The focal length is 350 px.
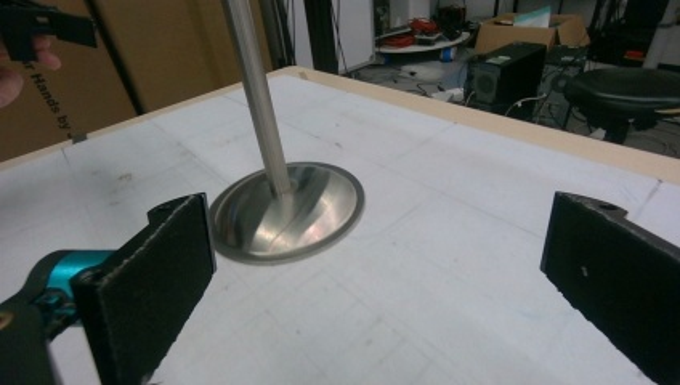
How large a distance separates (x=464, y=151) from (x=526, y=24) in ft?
8.18

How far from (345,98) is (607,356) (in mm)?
443

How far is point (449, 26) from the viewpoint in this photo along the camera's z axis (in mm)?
2878

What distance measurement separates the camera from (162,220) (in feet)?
0.24

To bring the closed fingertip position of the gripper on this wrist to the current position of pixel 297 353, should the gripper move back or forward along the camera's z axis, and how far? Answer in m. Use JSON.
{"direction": "forward", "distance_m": 0.091}

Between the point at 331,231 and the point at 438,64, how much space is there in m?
2.73

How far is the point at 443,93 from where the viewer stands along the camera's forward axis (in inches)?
72.59

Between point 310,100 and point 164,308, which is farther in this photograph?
point 310,100

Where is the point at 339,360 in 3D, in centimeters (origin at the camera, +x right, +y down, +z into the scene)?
(0.0, 9.5, 19.6)

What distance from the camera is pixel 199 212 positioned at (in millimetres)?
85

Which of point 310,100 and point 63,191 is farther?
point 310,100

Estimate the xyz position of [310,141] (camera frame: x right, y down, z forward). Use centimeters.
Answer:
(-3.6, -6.2, 42.9)

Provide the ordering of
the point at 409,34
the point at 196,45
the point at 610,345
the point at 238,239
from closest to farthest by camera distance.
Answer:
the point at 610,345 → the point at 238,239 → the point at 196,45 → the point at 409,34

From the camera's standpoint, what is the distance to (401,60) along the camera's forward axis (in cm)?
290.0

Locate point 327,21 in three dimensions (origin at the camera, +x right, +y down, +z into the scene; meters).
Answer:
(-0.044, -0.655, 1.334)

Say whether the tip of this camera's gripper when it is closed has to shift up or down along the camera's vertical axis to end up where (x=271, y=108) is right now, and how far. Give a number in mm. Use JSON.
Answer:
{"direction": "up", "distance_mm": 72}

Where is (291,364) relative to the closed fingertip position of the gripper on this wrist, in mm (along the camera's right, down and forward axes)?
(-36, 92, 85)

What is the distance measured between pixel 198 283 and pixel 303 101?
0.49 m

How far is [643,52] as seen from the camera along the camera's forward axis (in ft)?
6.98

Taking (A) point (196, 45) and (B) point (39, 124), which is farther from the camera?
(A) point (196, 45)

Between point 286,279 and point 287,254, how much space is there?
0.02 m

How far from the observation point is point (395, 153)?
38.1cm

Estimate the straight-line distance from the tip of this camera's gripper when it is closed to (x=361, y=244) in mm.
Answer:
163

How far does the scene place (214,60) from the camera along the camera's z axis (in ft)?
5.89

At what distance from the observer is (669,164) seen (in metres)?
0.31

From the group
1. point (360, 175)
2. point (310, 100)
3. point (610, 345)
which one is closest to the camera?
point (610, 345)

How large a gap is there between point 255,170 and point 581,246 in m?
0.34
